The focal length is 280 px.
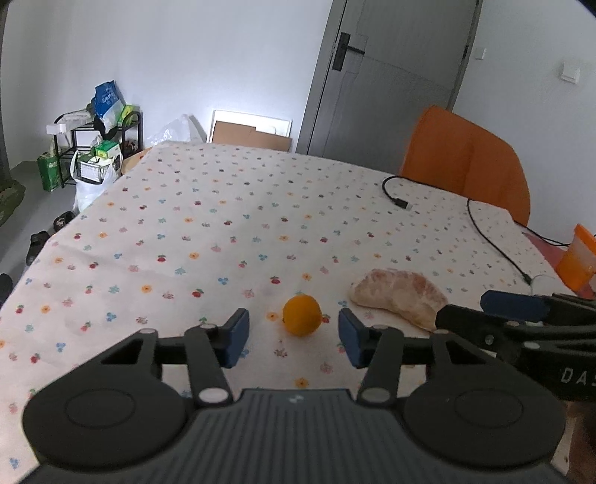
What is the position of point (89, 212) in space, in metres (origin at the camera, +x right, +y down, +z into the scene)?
(-0.205, -0.036, 0.217)

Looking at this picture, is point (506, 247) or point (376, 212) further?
point (506, 247)

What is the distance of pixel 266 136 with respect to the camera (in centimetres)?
150.4

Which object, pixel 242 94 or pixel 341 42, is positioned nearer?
pixel 341 42

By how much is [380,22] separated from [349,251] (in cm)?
159.5

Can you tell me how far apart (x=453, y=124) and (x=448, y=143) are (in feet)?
0.219

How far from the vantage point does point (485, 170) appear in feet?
2.115

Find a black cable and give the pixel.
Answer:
(496, 247)

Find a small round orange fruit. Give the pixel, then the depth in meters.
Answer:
[302, 315], 0.164 meters

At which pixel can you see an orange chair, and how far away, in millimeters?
(469, 164), 652 millimeters

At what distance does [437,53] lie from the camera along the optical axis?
119.5 cm

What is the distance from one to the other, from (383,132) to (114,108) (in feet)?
5.352

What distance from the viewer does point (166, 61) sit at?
122.2cm

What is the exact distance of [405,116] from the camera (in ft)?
4.811

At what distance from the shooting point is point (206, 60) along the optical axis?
49.16 inches

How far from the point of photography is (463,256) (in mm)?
300

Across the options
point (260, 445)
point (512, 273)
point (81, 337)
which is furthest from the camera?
point (512, 273)

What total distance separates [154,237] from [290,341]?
14.3cm

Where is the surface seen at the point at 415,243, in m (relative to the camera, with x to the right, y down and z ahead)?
(0.135, -0.006, 0.293)

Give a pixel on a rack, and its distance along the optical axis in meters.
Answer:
[140,129], 1.455 meters

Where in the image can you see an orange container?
(577,261)

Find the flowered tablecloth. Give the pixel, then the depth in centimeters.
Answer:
(224, 231), 24.1 centimeters

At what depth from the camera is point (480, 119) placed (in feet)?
3.815
